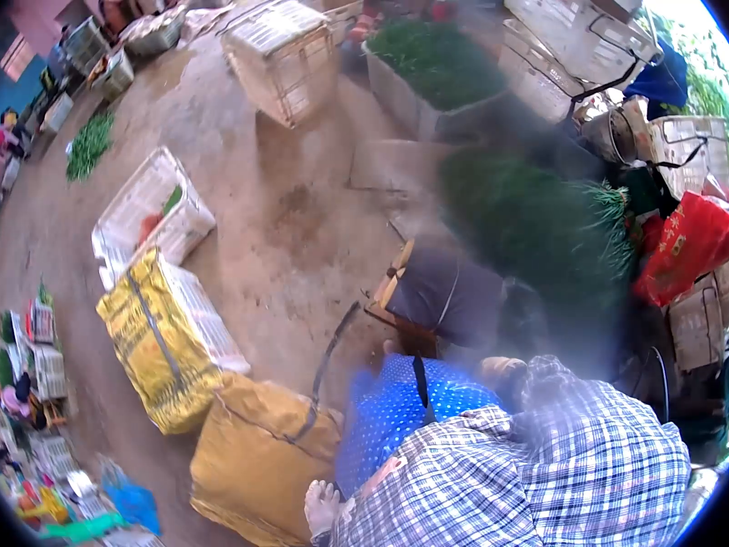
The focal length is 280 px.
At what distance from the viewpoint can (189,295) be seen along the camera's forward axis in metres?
1.018

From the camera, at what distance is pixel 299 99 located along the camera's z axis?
137.7cm

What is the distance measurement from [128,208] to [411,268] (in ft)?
4.950

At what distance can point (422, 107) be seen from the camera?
108.1cm

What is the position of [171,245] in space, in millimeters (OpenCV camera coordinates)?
(-928, -122, 1113)

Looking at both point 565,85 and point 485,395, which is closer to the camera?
point 485,395

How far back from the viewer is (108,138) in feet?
4.866

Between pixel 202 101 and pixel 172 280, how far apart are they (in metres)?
1.393

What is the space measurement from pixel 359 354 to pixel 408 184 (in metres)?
0.817

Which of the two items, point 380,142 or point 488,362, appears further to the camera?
point 380,142

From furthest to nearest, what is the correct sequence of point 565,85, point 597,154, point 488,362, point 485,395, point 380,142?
point 380,142
point 597,154
point 565,85
point 488,362
point 485,395

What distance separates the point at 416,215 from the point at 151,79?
2.806m

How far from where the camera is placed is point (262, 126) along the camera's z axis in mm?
1405

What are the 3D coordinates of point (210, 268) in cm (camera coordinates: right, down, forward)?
(-80.4, -2.0, 130.5)

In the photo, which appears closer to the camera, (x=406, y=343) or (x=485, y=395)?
(x=485, y=395)

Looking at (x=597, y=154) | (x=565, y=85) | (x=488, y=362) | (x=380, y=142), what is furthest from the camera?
(x=380, y=142)

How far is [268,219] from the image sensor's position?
131.0 centimetres

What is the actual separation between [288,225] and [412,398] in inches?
42.37

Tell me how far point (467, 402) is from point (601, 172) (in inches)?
47.23

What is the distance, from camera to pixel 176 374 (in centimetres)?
83.7

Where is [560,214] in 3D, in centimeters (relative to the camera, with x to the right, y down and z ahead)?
(72.0, -20.4, 82.1)

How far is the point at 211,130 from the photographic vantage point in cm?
141.7

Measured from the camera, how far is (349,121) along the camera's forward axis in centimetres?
137.0
